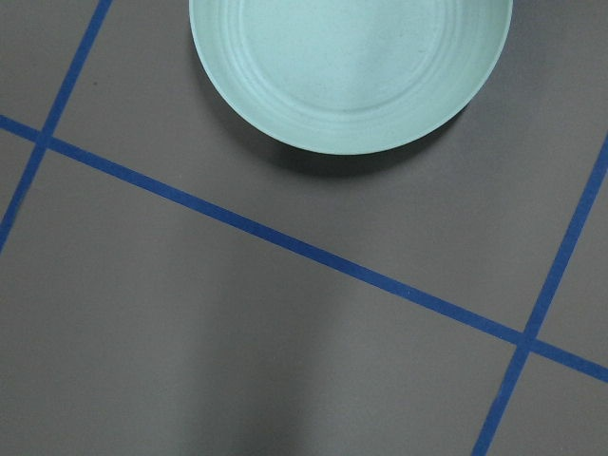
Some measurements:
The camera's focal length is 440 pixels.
In this picture, how far from the camera is the spot at pixel (232, 337)?
33.7 centimeters
Along the viewing direction, how far away is the spot at pixel (425, 287)?
32.9 centimeters
Measure how far the spot at pixel (326, 419) and the spot at pixel (277, 291) are from each other.
10.4 centimeters
Taking depth into account, what's the distance between the spot at pixel (499, 237) and the spot at pixel (425, 287)?
6.6 centimeters
How far into the scene is the spot at pixel (499, 237), counting from the camera?
32.6 centimeters
